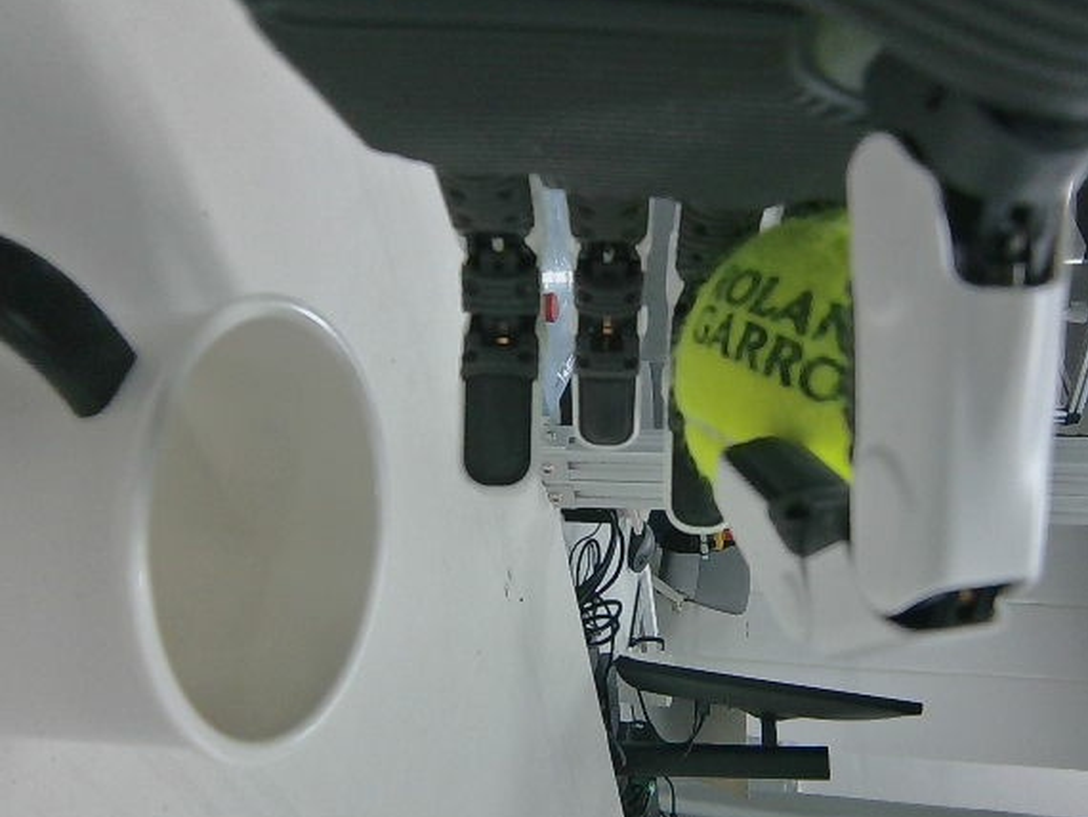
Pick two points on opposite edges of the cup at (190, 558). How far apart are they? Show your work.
Real span: about 7.6 cm
Opposite edges: (190, 317), (190, 743)
Span in the image = 743 - 317 = 426 px
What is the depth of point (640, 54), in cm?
8.0
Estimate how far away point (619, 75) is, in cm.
8.3
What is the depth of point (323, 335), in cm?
20.2
